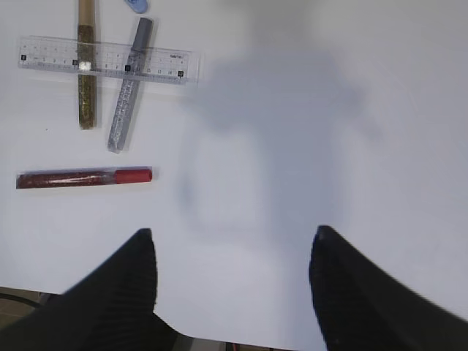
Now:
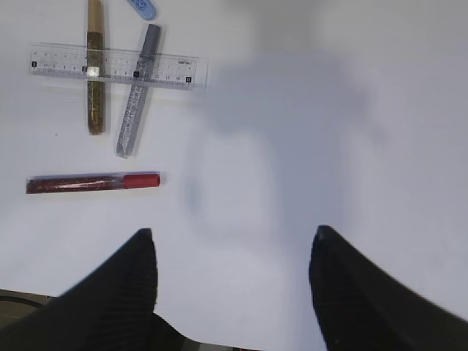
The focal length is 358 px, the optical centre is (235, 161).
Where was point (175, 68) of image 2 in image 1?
[167, 62]
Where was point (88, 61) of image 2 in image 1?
[79, 55]
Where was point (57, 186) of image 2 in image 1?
[47, 181]
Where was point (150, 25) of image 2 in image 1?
[141, 19]
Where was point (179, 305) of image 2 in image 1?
[172, 300]
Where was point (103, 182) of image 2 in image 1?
[94, 177]
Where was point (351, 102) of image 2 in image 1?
[343, 97]
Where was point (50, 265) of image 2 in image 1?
[41, 261]
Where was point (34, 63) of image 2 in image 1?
[23, 56]
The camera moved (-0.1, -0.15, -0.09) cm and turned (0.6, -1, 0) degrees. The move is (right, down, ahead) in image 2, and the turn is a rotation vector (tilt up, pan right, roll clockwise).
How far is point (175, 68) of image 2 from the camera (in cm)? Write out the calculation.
Same point in image 1: (167, 62)
Lens distortion: small
Corrected for the turn = (167, 62) rotated by (-0.6, 1, 0) degrees = (174, 66)
Disparity in y = 66 − 68 = -2 px, too small to triangulate
Estimated depth ≈ 35.2 cm
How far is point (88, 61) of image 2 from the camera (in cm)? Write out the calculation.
Same point in image 1: (79, 55)
Lens distortion: small
Corrected for the turn = (79, 55) rotated by (-0.6, 1, 0) degrees = (87, 60)
Disparity in x = 87 − 88 = -1 px, too small to triangulate
Estimated depth ≈ 35.2 cm
